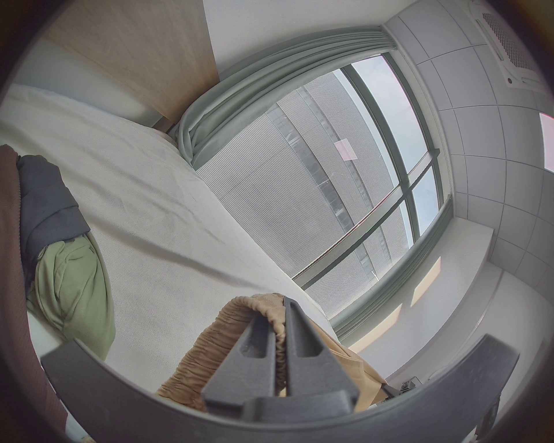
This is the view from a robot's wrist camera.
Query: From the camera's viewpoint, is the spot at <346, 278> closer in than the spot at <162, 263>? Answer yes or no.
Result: no
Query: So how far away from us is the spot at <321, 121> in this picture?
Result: The image puts the spot at <321, 121> at a depth of 106.6 cm.
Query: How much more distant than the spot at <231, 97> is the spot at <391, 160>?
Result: Along the optical axis, the spot at <391, 160> is offset behind the spot at <231, 97> by 60.8 cm.
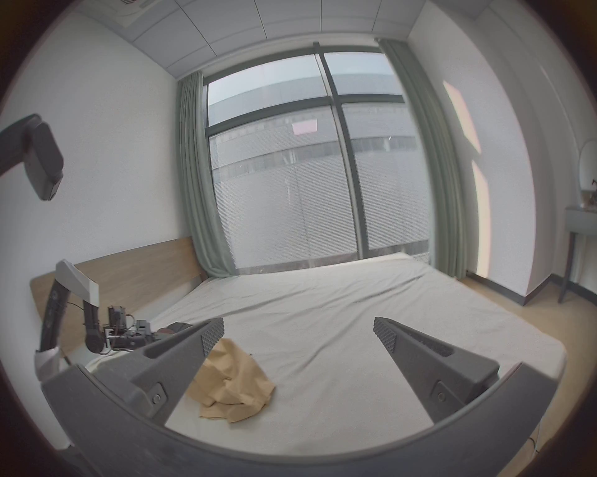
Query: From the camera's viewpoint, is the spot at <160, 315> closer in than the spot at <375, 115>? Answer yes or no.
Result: yes
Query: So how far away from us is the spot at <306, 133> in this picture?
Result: The image puts the spot at <306, 133> at a depth of 145.0 cm.
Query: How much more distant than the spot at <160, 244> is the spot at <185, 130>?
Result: Along the optical axis, the spot at <185, 130> is offset behind the spot at <160, 244> by 21.8 cm.
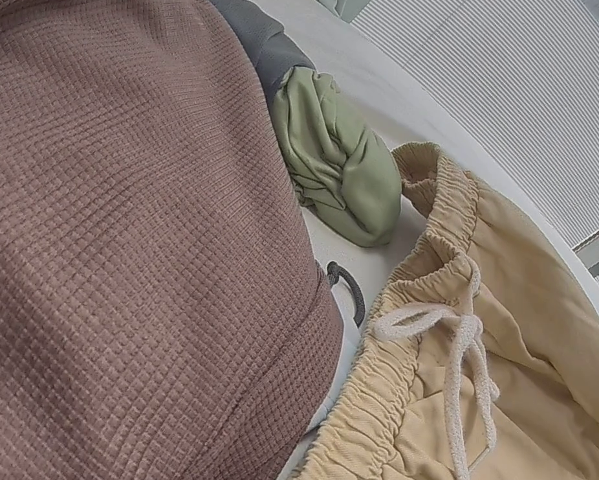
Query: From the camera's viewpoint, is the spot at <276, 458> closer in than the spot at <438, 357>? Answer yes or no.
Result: yes
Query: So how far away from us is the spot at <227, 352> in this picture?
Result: The image puts the spot at <227, 352> at a depth of 9.1 cm.
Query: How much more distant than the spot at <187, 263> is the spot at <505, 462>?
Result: Along the optical axis, the spot at <505, 462> is offset behind the spot at <187, 263> by 4.2 cm.
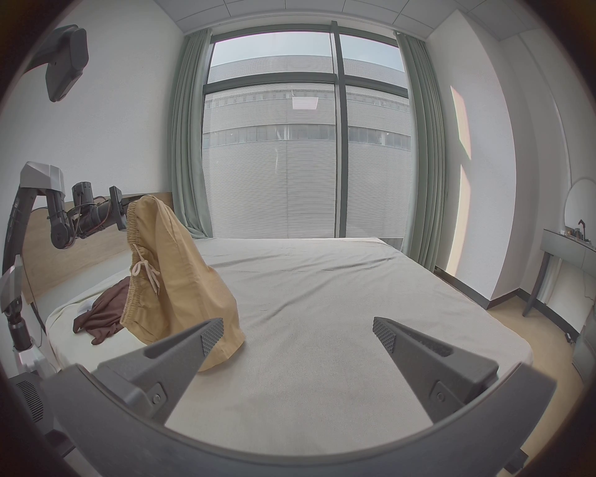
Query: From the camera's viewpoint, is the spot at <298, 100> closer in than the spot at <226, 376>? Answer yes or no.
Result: no
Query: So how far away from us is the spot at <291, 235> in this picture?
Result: The image puts the spot at <291, 235> at a depth of 163.7 cm.
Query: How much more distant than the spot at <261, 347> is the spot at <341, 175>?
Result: Along the optical axis, the spot at <341, 175> is offset behind the spot at <261, 347> by 99.0 cm.
